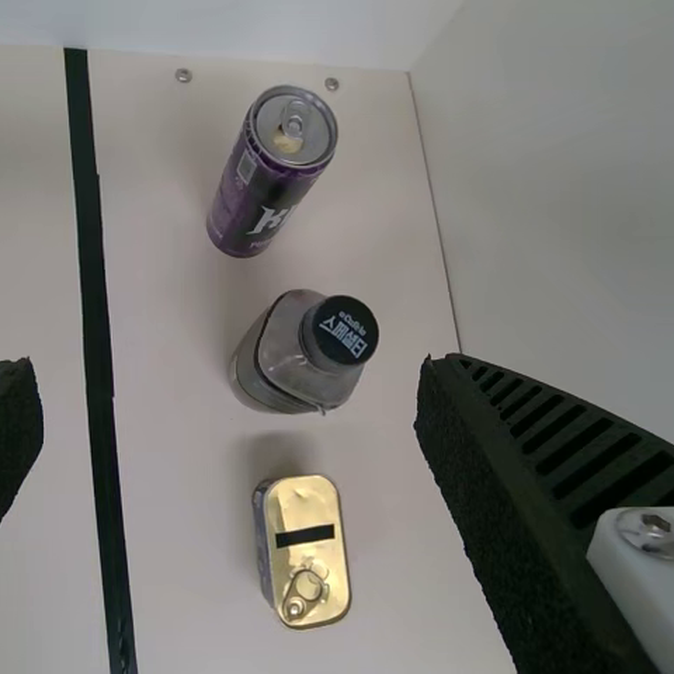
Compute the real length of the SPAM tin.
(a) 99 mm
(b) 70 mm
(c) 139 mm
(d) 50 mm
a
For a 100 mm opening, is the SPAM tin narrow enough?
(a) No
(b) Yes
b
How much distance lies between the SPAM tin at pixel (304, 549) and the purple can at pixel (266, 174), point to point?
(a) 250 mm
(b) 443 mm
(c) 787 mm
a
